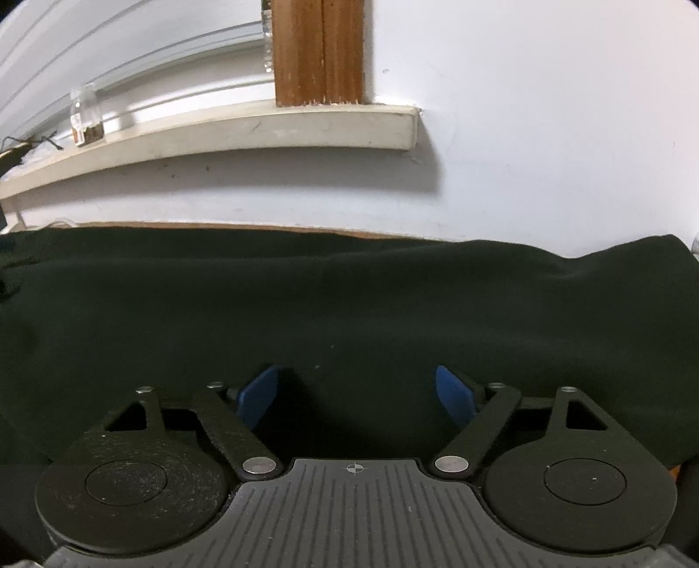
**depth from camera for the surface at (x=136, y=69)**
10.8 inches

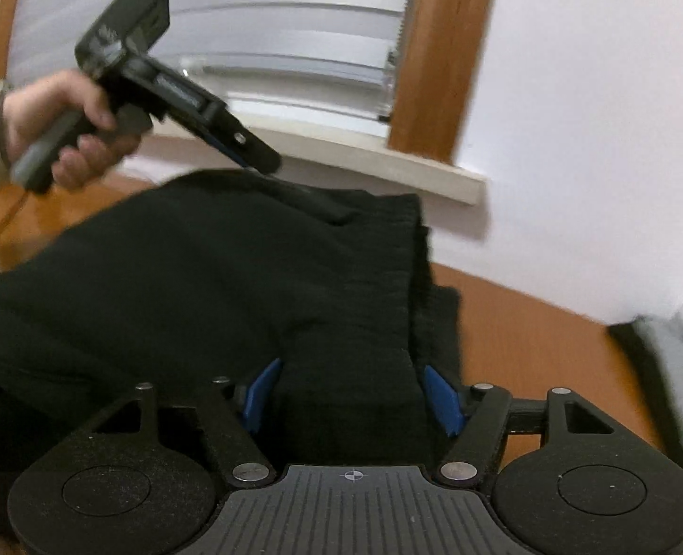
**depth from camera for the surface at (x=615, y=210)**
12.3 inches

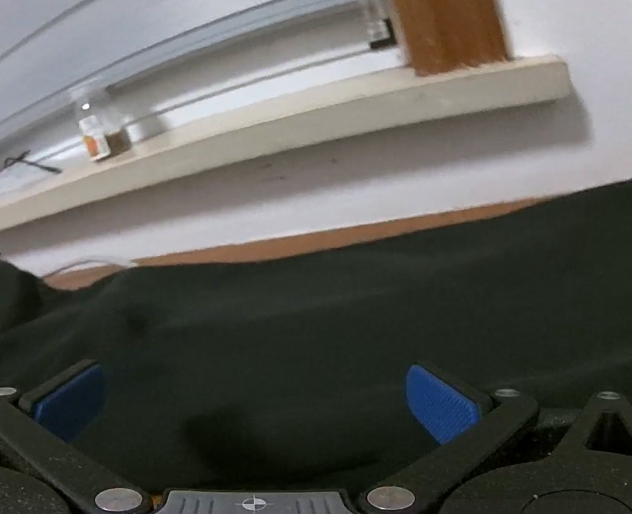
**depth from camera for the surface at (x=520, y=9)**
11.4 inches

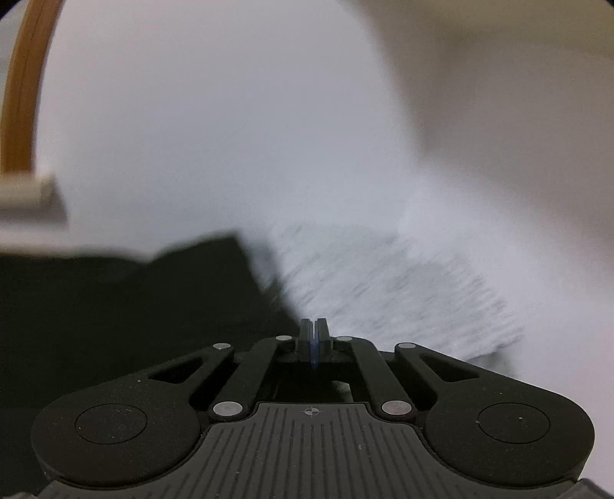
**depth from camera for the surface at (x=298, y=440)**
1.9 inches

